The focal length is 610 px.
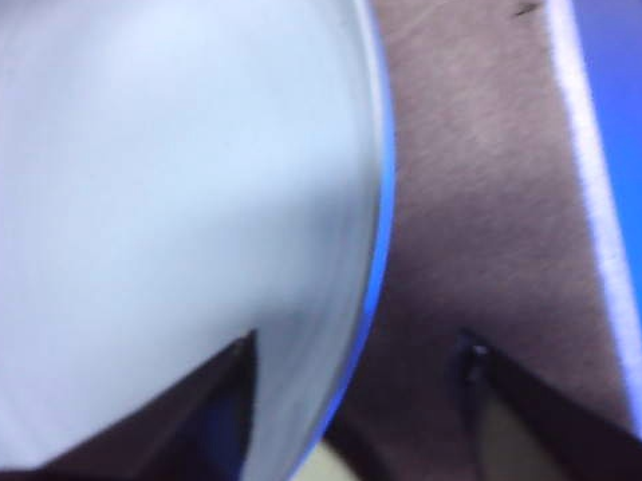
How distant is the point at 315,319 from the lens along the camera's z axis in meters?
0.162

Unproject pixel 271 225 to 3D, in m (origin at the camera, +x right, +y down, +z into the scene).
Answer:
(-0.014, -0.004, 0.179)

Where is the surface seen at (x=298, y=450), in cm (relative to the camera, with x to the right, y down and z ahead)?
(-0.5, 4.9, 14.4)

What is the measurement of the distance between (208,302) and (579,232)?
0.128 meters

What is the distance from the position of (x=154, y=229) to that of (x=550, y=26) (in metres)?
0.159

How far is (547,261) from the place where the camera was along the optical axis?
21.4 cm

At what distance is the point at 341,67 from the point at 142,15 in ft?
0.266

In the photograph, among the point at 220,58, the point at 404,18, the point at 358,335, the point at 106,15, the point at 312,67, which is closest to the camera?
the point at 358,335

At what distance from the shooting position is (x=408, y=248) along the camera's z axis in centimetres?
24.8

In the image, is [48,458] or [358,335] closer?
[358,335]

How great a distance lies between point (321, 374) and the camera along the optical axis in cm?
15.1

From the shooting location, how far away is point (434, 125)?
9.61 inches

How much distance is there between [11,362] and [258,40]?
5.45 inches

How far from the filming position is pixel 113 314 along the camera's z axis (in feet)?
0.683

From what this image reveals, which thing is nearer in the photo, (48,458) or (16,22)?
(48,458)

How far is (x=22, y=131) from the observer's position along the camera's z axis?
23.2cm

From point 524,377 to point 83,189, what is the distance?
0.172 m

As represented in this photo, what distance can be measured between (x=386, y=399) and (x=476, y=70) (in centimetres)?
13.7

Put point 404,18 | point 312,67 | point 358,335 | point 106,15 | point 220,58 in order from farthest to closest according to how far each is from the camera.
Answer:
point 404,18
point 106,15
point 220,58
point 312,67
point 358,335

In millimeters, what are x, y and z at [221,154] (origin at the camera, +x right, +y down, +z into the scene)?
(-31, -27, 193)

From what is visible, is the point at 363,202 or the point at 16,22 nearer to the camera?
the point at 363,202

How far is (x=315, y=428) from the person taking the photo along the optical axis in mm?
144

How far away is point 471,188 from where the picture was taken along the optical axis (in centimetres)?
23.3
